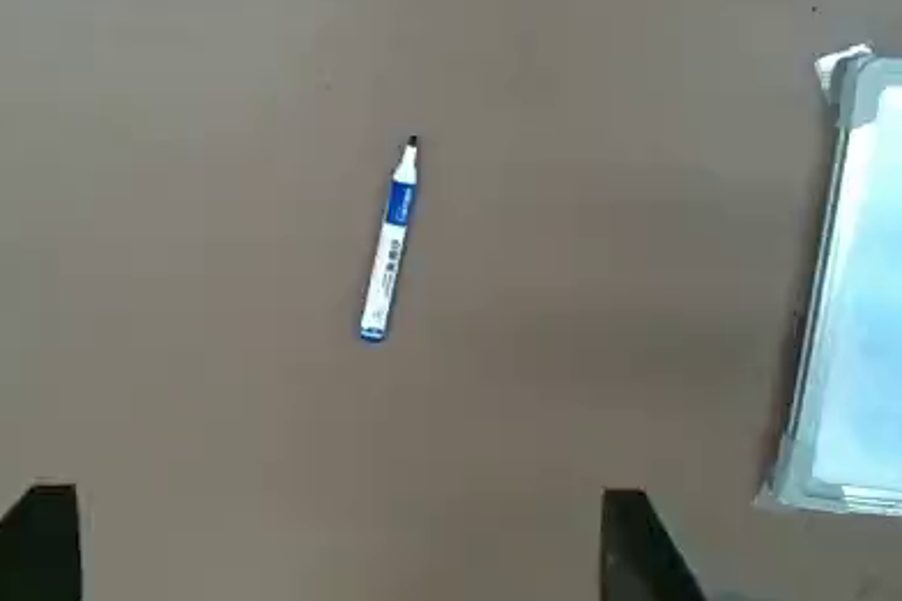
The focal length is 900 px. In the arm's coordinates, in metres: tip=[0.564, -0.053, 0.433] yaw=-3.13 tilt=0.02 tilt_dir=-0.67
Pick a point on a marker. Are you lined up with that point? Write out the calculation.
Marker: at (401, 187)
Where the gripper would land: (402, 217)
Gap right in the image ≈ -0.001 m
Gap up in the image ≈ 0.020 m
Image right, in the arm's axes = (cos(yaw), sin(yaw)) = (cos(-3.13), sin(-3.13)) = (-1.000, -0.012)
Image up, in the arm's axes = (-sin(yaw), cos(yaw)) = (0.012, -1.000)
Move = gap right * image right + gap up * image up = -0.001 * (-1.000, -0.012) + 0.020 * (0.012, -1.000) = (0.001, -0.020) m
Target = tip + move = (0.564, -0.053) + (0.001, -0.020) = (0.565, -0.073) m
Distance to move = sqrt(0.001^2 + (-0.020)^2) = 0.02002 m
Lined up (within 0.02 m)? 0.02002 >= 0.02, so no
